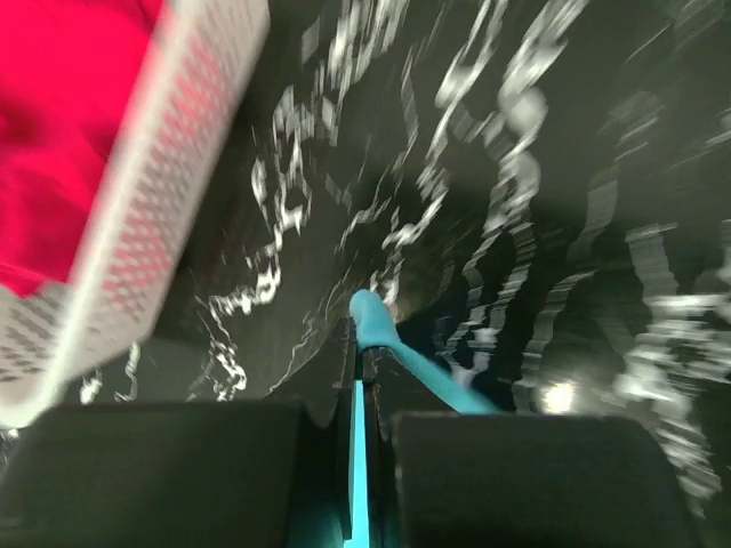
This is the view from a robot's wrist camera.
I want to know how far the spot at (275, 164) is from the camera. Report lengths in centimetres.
31.5
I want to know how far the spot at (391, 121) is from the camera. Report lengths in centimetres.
28.9
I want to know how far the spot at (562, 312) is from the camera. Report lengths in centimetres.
25.6
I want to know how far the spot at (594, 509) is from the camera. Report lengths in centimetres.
2.9
